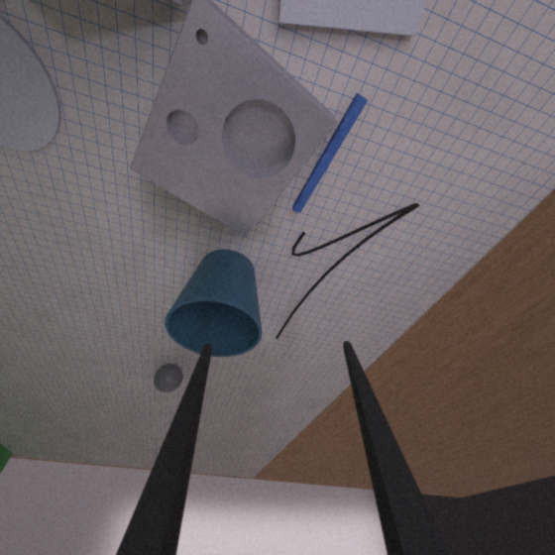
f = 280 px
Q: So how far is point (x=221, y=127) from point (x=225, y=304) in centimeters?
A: 19.3
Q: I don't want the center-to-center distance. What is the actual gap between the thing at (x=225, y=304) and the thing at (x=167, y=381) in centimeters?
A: 18.8
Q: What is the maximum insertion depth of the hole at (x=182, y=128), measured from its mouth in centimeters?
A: 1.2
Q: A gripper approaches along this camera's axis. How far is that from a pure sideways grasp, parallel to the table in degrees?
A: 47
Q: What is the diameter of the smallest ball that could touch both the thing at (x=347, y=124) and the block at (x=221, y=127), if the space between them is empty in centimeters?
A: 0.9
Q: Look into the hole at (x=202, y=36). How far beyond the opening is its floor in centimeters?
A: 1.0
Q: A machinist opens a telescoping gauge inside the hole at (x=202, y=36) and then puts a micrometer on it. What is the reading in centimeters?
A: 0.7
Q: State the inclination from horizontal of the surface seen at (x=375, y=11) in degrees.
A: 0
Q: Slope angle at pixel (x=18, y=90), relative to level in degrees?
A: 0
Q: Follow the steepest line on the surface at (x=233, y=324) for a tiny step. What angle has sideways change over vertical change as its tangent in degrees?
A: 9
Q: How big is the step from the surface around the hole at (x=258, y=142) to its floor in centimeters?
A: 2.1
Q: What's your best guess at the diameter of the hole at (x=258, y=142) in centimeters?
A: 5.3
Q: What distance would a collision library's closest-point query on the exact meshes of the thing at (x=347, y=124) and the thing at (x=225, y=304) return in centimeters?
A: 7.7
